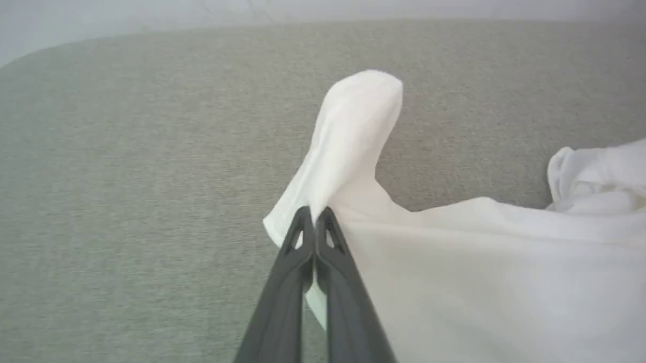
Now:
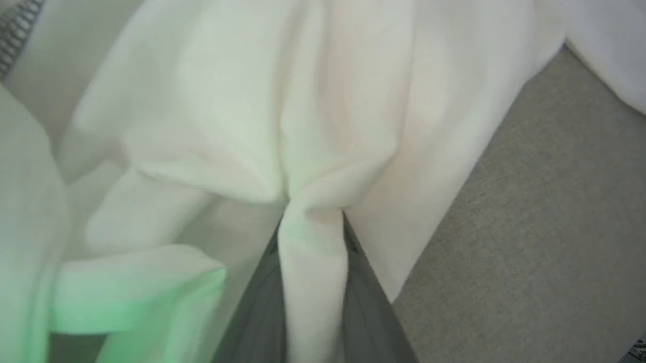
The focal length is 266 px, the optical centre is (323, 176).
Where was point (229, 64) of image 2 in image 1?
[591, 299]
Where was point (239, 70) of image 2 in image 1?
[597, 305]
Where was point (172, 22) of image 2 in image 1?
[561, 260]
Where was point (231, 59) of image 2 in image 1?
[592, 295]
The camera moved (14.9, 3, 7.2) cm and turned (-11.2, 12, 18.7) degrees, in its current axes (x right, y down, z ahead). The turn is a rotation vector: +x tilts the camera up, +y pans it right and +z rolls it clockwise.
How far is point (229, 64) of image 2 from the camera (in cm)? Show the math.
Same point in image 1: (591, 299)
Lens distortion: too large to triangulate
Depth ≈ 9.0 cm
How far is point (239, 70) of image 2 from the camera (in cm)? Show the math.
Same point in image 1: (597, 305)
Lens distortion: too large to triangulate
Depth ≈ 8.9 cm
